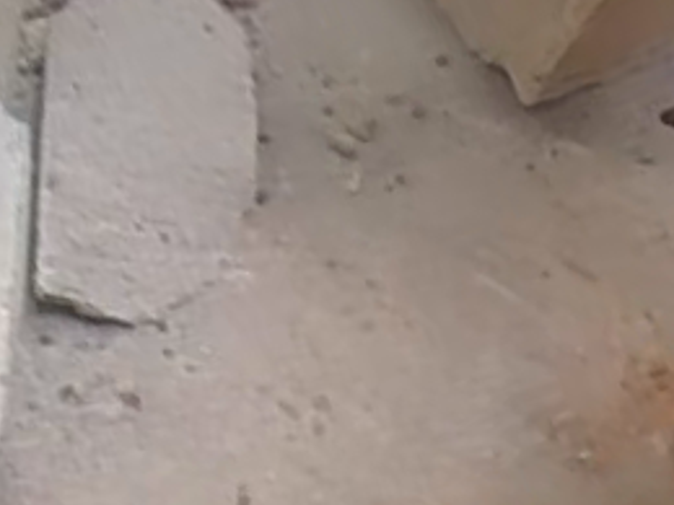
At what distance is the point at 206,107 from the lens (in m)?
0.69

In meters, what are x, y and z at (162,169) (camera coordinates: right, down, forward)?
(-0.081, -0.039, 0.677)

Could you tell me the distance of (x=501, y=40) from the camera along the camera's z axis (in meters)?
0.75

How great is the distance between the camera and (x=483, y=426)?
26.01 inches

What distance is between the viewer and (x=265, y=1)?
0.76 metres

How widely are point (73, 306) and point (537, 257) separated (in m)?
0.22

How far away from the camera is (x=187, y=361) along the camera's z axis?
65.1cm

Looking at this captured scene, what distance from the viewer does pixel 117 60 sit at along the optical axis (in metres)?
0.69

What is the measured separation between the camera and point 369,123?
727 mm

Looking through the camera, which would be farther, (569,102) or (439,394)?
(569,102)

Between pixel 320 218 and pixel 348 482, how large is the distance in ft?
0.43

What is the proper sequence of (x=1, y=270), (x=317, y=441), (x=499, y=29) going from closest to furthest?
(x=1, y=270)
(x=317, y=441)
(x=499, y=29)

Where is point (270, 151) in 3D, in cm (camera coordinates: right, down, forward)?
(-3.2, -4.9, 71.7)

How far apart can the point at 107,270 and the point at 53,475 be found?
98 millimetres

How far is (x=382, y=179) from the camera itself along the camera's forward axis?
0.71m

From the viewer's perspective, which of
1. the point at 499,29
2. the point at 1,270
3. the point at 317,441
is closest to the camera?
the point at 1,270

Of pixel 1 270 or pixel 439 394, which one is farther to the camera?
pixel 439 394

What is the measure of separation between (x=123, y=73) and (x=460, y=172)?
17.2 cm

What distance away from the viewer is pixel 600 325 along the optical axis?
69.3 centimetres

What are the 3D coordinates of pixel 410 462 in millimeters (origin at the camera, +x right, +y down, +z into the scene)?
(32, 92, 644)

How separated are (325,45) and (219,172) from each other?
0.11 m

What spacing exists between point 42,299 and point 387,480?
0.17 m

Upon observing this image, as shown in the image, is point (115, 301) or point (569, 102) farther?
point (569, 102)
